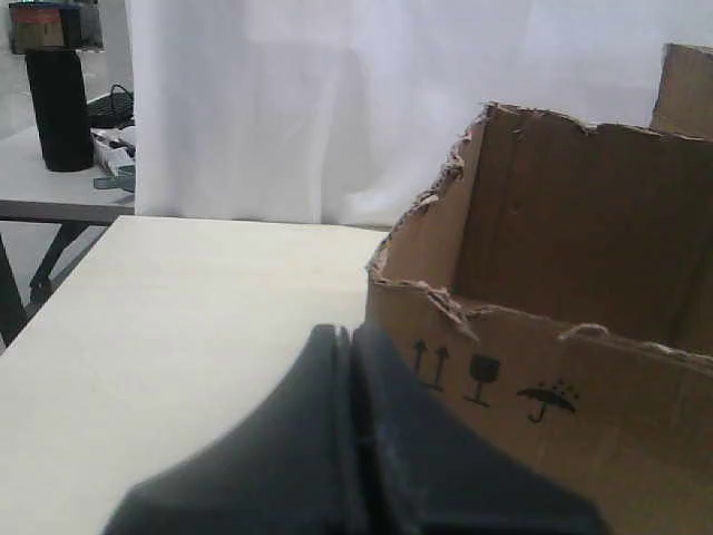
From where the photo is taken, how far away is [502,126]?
17.49 inches

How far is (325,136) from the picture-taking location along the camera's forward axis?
67.0cm

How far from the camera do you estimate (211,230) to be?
0.689 meters

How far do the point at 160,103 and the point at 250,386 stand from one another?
0.386 meters

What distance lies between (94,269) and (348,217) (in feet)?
1.006

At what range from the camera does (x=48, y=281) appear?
1.035 meters

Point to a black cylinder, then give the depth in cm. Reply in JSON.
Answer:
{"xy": [59, 106], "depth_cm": 85.2}

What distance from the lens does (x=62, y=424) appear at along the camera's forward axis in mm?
397

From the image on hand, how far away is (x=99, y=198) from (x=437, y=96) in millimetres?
499

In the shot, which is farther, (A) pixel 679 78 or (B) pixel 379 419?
(A) pixel 679 78

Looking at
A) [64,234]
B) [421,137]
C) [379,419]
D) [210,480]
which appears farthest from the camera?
[64,234]

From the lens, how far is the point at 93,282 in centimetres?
56.9

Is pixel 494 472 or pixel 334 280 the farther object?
pixel 334 280

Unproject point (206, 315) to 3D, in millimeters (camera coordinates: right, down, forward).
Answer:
(-141, 70, 524)

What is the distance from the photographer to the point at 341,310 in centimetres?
54.1

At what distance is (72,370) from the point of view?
17.62 inches

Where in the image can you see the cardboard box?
(557,414)

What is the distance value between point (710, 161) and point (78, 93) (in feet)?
2.794

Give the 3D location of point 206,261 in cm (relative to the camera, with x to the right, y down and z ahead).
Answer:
(-16.7, 2.1, 61.9)
